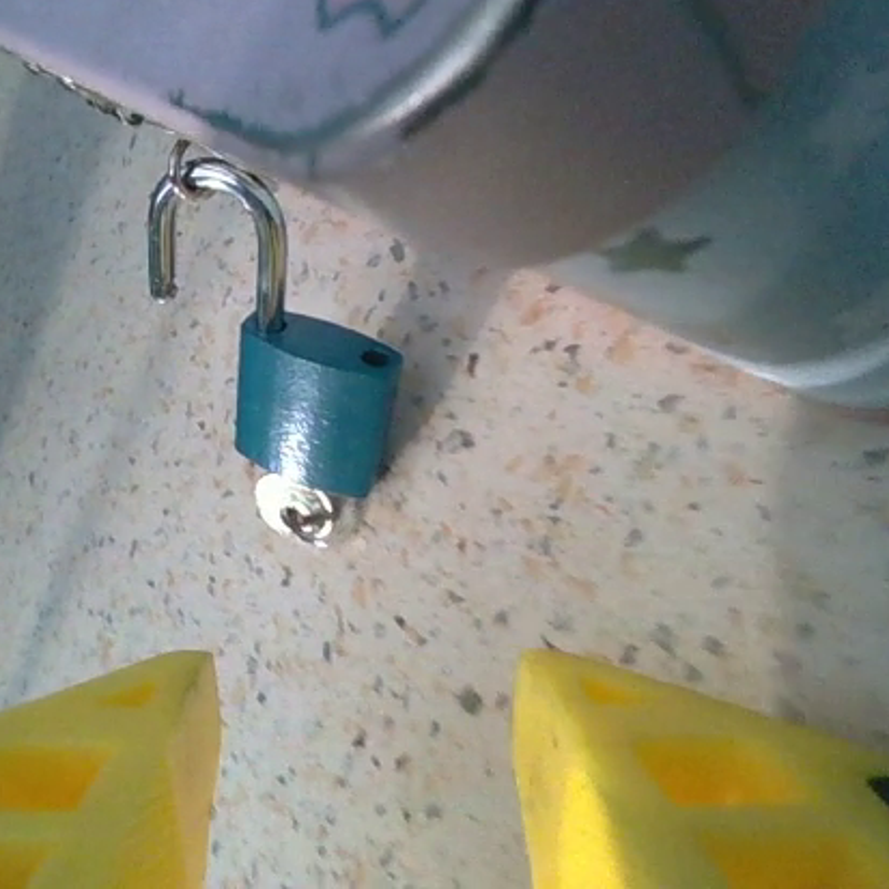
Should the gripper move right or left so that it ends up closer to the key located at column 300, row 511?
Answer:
left
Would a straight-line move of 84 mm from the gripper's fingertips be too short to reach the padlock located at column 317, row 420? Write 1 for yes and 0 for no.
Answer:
0
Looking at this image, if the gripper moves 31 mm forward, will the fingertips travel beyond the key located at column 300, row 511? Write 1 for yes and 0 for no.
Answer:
0
